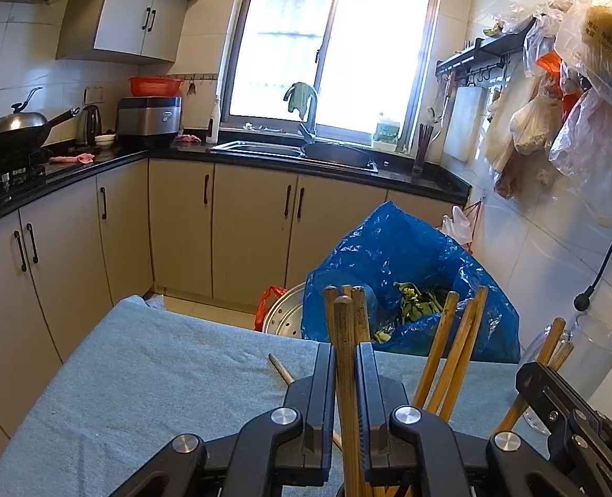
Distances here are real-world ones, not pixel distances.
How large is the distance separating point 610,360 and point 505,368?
190mm

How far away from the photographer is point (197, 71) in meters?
1.652

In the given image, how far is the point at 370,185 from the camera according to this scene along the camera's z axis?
4.147 ft

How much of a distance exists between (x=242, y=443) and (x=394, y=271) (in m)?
0.640

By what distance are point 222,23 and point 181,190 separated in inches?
42.68

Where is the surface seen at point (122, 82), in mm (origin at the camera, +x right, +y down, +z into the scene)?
(-1125, -1001, 1509)

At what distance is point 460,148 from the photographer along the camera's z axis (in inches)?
50.83

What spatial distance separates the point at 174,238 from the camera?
1.484 metres

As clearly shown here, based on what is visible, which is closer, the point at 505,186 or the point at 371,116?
the point at 505,186

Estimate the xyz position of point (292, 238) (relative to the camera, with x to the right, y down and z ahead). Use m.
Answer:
(-0.059, -0.043, 1.395)

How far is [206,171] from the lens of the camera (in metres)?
1.328

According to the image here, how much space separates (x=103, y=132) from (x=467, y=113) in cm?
190.1

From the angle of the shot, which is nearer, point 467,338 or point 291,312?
point 467,338

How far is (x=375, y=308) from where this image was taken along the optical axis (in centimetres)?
66.8

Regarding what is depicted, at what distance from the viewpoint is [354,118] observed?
1753 mm

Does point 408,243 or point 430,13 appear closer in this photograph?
point 408,243

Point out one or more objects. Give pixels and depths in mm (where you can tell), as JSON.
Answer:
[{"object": "bright window", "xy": [337, 42]}, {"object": "desk", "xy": [150, 391], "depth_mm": 300}]

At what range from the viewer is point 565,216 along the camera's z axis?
0.564m
